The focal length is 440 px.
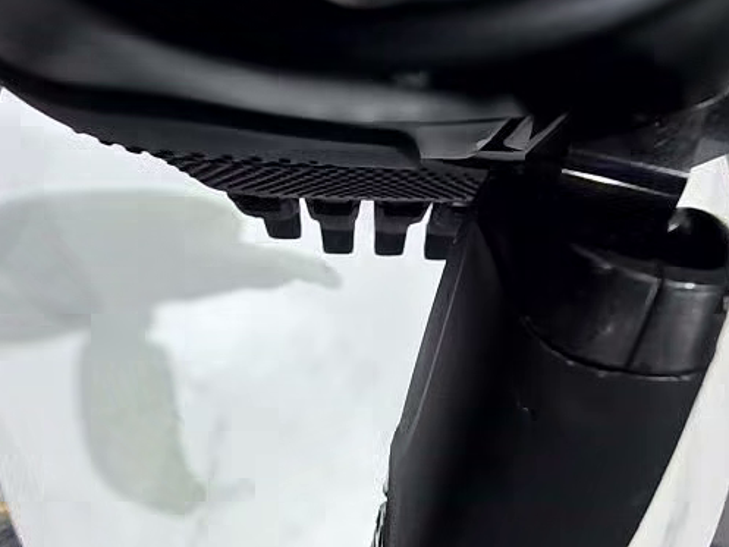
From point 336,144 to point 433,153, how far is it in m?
0.013

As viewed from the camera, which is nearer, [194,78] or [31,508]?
[194,78]

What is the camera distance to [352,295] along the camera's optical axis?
0.306 metres

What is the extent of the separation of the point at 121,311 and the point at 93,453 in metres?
0.075

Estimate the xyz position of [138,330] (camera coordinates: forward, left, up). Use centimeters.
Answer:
(24.4, 12.3, -3.2)

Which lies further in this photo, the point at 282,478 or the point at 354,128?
the point at 282,478

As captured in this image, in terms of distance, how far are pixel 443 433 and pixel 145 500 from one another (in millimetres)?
240

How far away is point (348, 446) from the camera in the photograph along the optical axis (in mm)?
293

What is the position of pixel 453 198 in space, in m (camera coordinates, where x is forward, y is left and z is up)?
(0.088, -0.018, 0.015)

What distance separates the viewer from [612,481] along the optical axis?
50 mm

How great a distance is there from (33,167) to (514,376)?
261 millimetres

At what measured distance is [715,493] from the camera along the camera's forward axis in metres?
0.499

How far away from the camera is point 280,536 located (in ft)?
0.868

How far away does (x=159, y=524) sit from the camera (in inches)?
9.24

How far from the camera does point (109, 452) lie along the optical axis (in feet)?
0.752

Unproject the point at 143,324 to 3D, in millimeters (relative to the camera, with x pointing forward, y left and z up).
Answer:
(245, 121, -29)

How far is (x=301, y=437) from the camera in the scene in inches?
10.98

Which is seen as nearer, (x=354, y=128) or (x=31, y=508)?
(x=354, y=128)

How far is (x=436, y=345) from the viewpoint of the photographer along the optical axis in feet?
0.212

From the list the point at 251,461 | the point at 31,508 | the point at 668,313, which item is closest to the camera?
the point at 668,313

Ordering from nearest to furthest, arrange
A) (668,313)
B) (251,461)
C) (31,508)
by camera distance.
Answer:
(668,313) < (31,508) < (251,461)

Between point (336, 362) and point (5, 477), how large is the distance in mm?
178

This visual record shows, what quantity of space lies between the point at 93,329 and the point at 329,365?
13.5 cm
